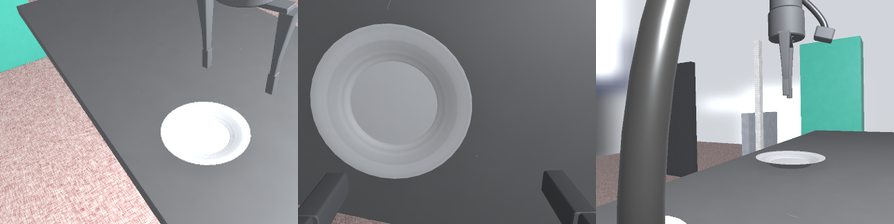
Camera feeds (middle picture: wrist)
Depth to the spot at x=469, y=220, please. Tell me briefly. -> Close to 0.33 metres.
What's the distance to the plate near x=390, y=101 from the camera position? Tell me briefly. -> About 0.27 metres from the camera.
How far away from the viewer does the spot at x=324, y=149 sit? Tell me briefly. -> Roughly 0.29 metres.
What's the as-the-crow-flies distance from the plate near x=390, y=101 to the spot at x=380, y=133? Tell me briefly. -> Estimated: 0.04 metres.
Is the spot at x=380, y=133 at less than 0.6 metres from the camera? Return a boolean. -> True
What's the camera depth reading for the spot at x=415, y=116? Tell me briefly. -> Around 0.28 metres.
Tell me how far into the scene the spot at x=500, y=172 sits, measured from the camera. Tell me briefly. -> Close to 0.31 metres.
